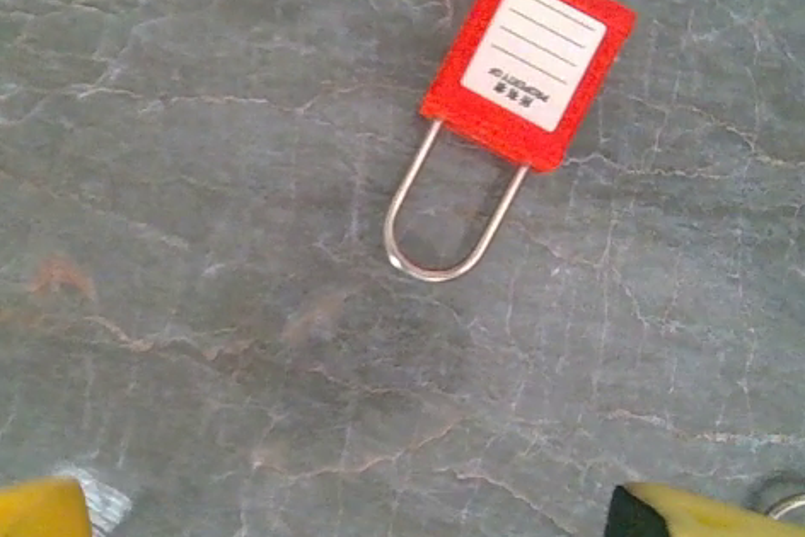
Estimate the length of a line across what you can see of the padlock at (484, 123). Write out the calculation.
True size: about 3.9 cm
Opposite edges: (427, 92), (559, 163)
Apparent size = sqrt((559 - 427)^2 + (163 - 92)^2) = 150 px
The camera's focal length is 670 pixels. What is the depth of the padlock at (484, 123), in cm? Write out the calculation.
Depth = focal length * true size / apparent size = 670 * 3.9 / 150 = 17.4 cm
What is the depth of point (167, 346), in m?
0.198
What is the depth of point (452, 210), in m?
0.194
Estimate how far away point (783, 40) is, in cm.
18.9
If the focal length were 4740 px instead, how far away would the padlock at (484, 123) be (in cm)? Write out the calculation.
Depth = focal length * true size / apparent size = 4740 * 3.9 / 150 = 123.2 cm
